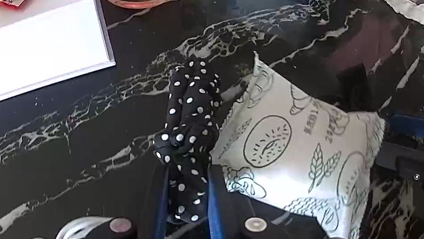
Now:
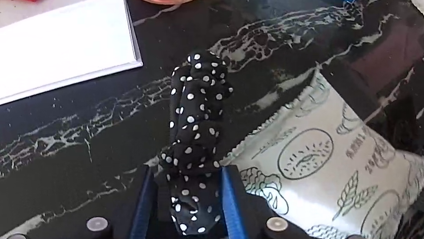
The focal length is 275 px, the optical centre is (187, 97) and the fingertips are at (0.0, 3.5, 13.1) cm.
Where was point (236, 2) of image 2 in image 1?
[205, 3]
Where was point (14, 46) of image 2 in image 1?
out of view
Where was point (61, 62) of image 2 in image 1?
[42, 63]
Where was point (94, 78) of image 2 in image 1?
[71, 78]
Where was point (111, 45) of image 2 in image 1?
[86, 47]
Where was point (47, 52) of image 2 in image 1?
[28, 54]
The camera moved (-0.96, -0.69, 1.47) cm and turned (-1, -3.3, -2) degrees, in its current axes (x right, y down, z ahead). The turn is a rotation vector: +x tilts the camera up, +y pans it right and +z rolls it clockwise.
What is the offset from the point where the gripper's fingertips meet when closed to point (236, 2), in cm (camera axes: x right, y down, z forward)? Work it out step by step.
Match in image 1: (205, 3)
Lens distortion: too large to triangulate
Estimated depth ≈ 21.0 cm
Right of the camera ≈ 3.9 cm
Down from the camera ≈ -7.7 cm
Offset = (right, down, depth) - fingertips = (3.9, -7.7, 21.0) - (0.0, 3.5, 13.1) = (3.9, -11.2, 7.9) cm
Between the fingers? no
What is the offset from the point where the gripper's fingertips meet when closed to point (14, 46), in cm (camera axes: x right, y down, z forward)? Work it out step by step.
Match in image 1: out of view, so can't triangulate
Estimated depth ≈ 12.2 cm
Right of the camera ≈ -9.1 cm
Down from the camera ≈ -2.7 cm
Offset = (right, down, depth) - fingertips = (-9.1, -2.7, 12.2) - (0.0, 3.5, 13.1) = (-9.1, -6.2, -0.9) cm
Between the fingers? no
